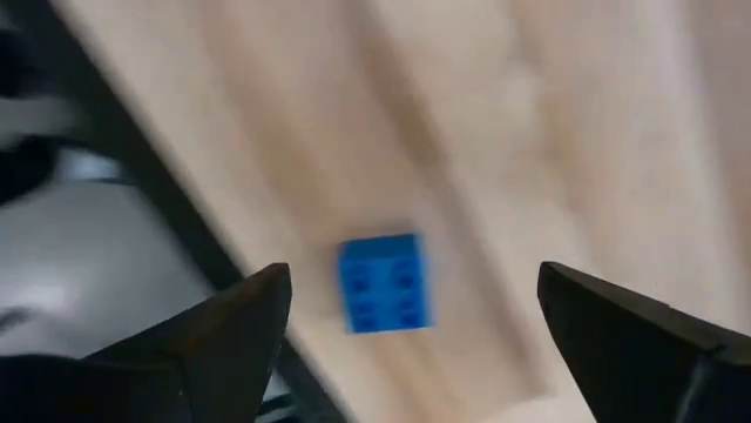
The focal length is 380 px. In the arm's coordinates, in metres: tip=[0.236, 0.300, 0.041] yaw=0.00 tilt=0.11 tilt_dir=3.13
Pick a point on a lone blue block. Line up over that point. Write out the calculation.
Lone blue block: at (384, 282)
Spot straight below the gripper: (422, 217)
Offset right in the image ≈ -0.013 m
Offset up in the image ≈ -0.019 m
Image right, in the arm's axes = (cos(yaw), sin(yaw)) = (cos(0.00), sin(0.00)) = (1.000, 0.000)
Image up, in the arm's axes = (-sin(yaw), cos(yaw)) = (0.000, 1.000)
Move = offset right * image right + offset up * image up = -0.013 * (1.000, 0.000) + (-0.019) * (0.000, 1.000) = (-0.013, -0.019) m
Goal = tip + move = (0.236, 0.300) + (-0.013, -0.019) = (0.223, 0.281) m
Distance to move = sqrt((-0.013)^2 + (-0.019)^2) = 0.023 m
Already lined up (within 0.02 m)? 0.023 >= 0.02, so no
